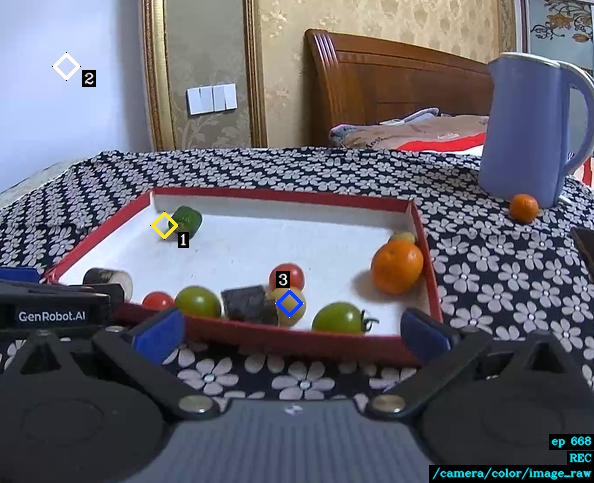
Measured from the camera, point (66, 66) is 757 mm away.
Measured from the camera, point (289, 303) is 225 mm away.
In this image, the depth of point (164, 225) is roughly 373 mm.
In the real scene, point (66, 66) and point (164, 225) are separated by 886 mm, point to point.
